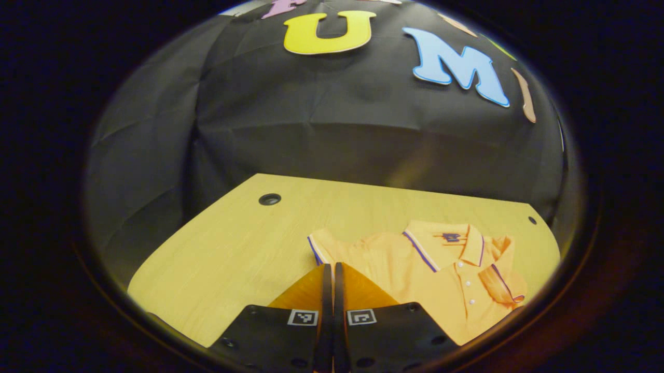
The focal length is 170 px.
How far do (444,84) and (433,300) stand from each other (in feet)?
1.814

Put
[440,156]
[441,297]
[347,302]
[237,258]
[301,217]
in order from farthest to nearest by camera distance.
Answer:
[440,156] → [301,217] → [237,258] → [441,297] → [347,302]

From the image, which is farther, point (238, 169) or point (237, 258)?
point (238, 169)

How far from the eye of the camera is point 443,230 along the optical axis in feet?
0.881

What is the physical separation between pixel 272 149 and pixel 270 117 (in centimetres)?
12.1

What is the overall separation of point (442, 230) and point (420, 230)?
5.2 centimetres

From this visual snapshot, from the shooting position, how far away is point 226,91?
44.1 cm

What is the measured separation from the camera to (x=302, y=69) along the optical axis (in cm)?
36.7

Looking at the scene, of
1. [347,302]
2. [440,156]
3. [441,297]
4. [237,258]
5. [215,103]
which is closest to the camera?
[347,302]

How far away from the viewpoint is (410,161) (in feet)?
1.396

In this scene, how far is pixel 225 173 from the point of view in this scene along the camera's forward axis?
0.593 meters

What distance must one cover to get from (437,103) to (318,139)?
365mm

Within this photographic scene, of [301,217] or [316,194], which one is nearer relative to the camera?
[301,217]

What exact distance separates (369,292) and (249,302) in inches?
6.40

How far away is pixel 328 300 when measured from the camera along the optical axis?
0.259 ft

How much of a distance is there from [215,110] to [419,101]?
742mm

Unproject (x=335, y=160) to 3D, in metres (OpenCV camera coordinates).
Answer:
(0.009, -0.099, 0.474)

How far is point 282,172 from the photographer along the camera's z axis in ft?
1.733

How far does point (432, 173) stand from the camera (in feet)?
1.392

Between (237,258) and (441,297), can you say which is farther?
(237,258)

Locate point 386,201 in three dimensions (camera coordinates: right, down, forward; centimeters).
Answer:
(13.0, 3.0, 38.2)

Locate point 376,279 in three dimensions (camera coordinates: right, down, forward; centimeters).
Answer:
(5.8, 13.2, 18.4)

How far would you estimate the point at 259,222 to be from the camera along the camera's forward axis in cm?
29.7
